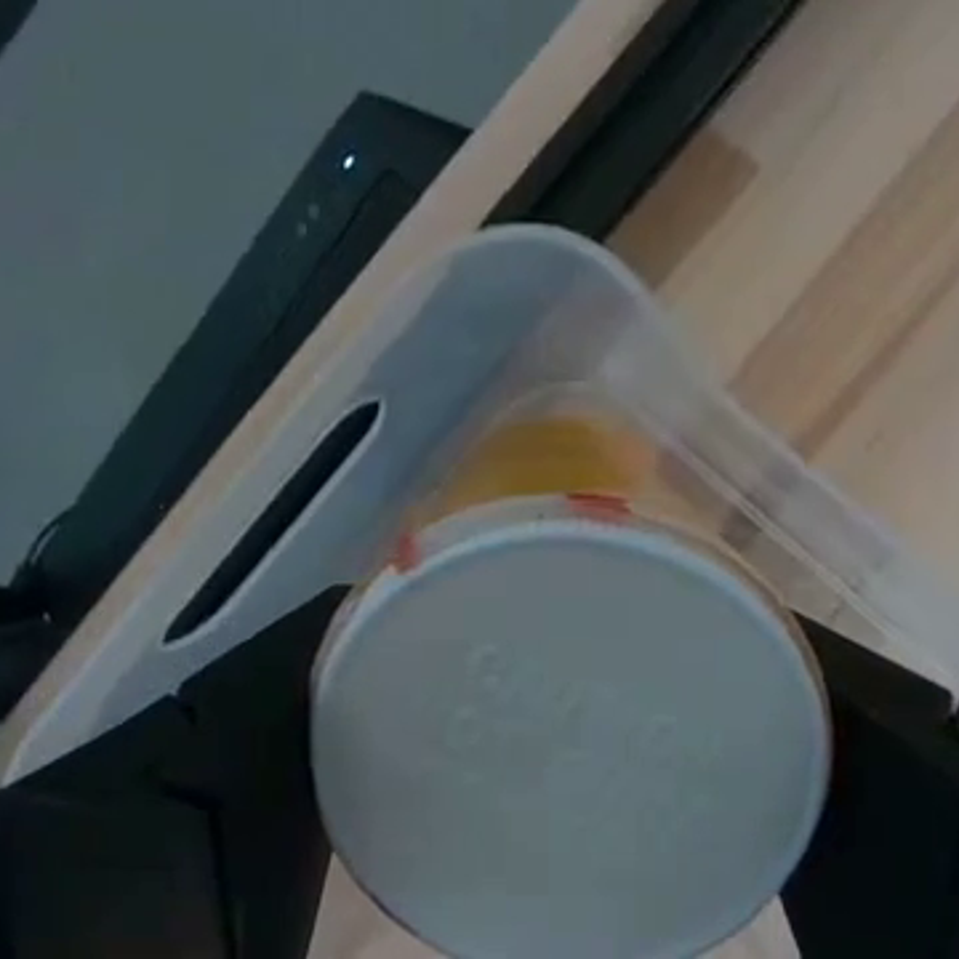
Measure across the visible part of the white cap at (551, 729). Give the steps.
True size ≈ 4.3 cm
Opposite edges: (313, 729), (827, 729)
Size in the image = 827 - 313 = 514 px
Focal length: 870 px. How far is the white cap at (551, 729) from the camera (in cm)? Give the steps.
Distance from the camera = focal length · true size / size in the image = 870 · 4.3 / 514 = 7.3 cm
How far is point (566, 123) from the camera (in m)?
0.178
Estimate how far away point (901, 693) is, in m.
0.076
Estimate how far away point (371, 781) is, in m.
0.075
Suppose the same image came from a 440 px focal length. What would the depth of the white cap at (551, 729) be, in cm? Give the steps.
Distance from the camera = focal length · true size / size in the image = 440 · 4.3 / 514 = 3.7 cm
